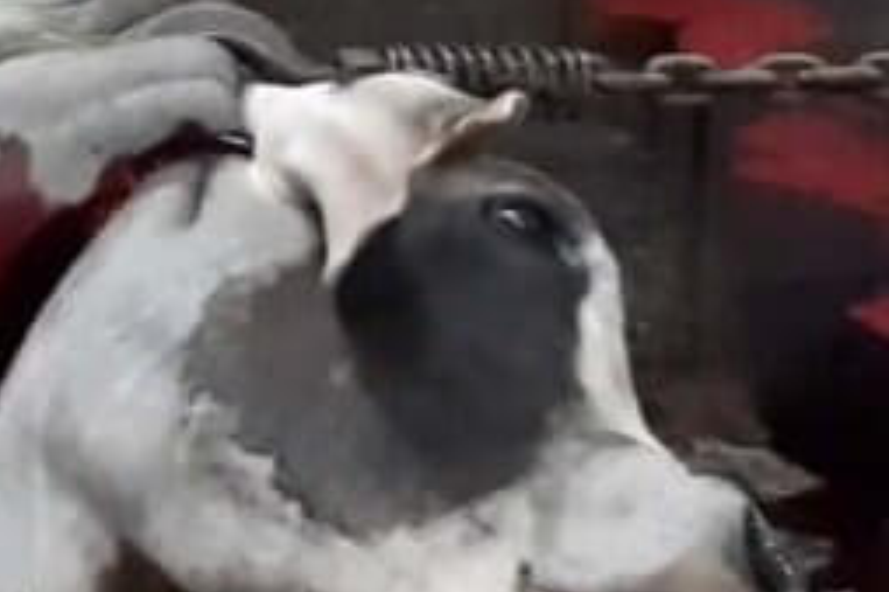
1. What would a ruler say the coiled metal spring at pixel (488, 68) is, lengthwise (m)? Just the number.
0.19
